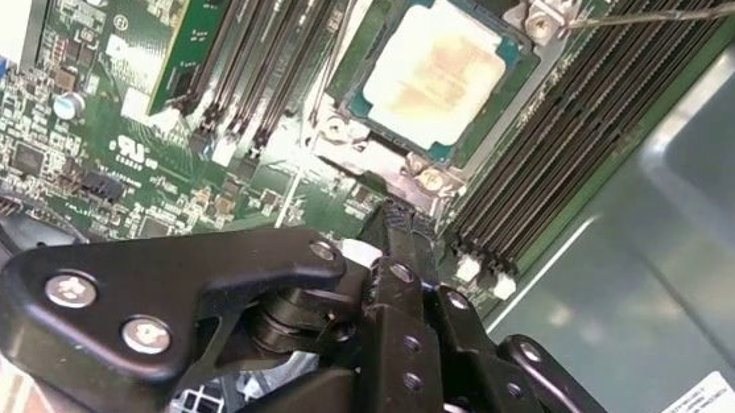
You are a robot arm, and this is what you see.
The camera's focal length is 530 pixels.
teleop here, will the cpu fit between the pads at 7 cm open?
yes

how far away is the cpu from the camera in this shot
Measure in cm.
19.3

